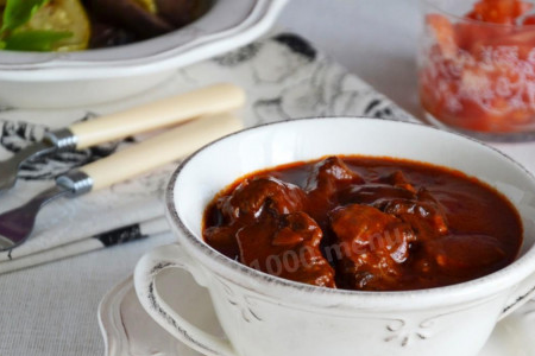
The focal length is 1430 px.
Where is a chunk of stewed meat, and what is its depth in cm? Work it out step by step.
Pixel: (285, 248)
Edges: (240, 228), (333, 269)
Span in pixels = sqrt((333 - 240)^2 + (269 - 228)^2) = 102 px
Physical span ≈ 3.5 cm
Depth = focal length * physical span / span in pixels = 1430 * 3.5 / 102 = 49.1 cm
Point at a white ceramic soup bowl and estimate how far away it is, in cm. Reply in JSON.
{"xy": [348, 320], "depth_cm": 46.9}
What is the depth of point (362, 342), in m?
0.477
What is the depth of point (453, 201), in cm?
53.8
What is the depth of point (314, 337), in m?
0.477
